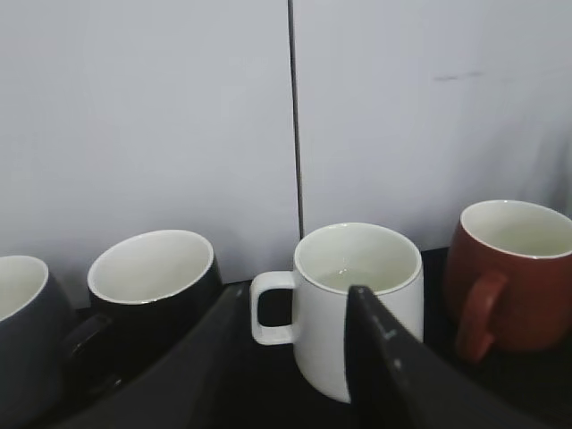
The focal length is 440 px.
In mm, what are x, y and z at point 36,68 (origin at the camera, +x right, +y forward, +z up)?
(-179, 317, 94)

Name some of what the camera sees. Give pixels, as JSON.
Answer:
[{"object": "white cup", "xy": [322, 326]}]

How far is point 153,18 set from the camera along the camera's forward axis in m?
0.311

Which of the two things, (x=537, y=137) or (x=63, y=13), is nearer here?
(x=63, y=13)

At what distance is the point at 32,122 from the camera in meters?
0.335

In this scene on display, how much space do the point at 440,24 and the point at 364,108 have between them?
0.288 ft

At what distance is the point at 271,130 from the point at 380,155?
10.6cm

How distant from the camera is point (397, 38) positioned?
35.6 centimetres

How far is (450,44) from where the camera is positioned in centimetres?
36.9

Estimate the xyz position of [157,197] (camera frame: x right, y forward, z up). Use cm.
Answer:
(-11.1, 38.2, 0.2)

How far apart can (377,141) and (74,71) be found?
0.826ft

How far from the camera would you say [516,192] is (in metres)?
0.451

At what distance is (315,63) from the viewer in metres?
0.352

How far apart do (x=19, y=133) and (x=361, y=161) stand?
0.920ft

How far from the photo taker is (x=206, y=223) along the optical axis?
403 mm

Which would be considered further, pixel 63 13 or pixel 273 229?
pixel 273 229

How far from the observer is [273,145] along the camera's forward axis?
1.242ft
